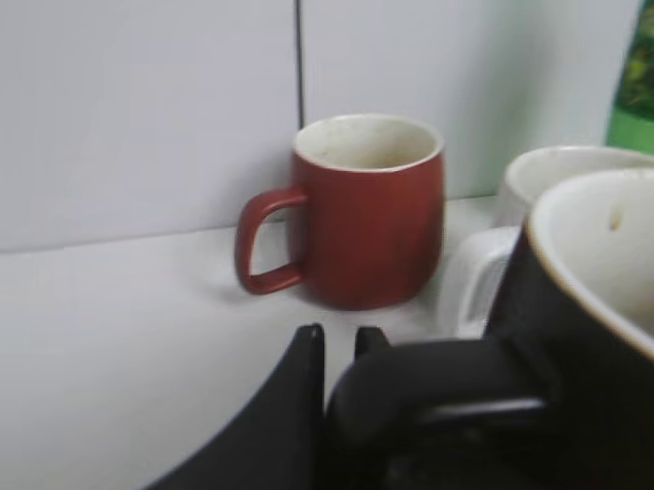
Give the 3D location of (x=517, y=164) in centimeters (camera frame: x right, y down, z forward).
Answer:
(8.7, -3.7, 23.0)

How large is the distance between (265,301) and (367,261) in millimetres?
65

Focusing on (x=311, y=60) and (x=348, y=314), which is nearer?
(x=348, y=314)

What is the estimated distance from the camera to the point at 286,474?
64mm

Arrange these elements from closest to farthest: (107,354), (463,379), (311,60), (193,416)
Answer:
(463,379) < (193,416) < (107,354) < (311,60)

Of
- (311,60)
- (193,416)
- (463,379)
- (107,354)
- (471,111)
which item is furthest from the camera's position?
(471,111)

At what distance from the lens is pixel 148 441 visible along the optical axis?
0.210m

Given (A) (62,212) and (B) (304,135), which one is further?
(A) (62,212)

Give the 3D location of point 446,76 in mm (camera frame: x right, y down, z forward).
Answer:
(78, -111, 330)

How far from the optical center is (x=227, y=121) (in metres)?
0.313

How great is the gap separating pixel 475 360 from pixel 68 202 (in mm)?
305

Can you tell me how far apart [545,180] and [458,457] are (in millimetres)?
200

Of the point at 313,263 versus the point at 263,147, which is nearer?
the point at 313,263

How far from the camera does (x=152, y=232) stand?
34.0 centimetres

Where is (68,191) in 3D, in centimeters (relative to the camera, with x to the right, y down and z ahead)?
(-15.9, -3.3, 31.4)

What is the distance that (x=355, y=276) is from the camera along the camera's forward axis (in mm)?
257

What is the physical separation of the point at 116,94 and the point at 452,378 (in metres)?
0.279

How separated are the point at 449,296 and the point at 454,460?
145 mm

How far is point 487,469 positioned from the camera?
6.7cm

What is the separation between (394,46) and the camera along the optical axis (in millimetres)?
313

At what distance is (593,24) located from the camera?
1.096 ft

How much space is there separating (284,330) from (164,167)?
0.136 metres

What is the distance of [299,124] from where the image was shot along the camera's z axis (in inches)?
12.77
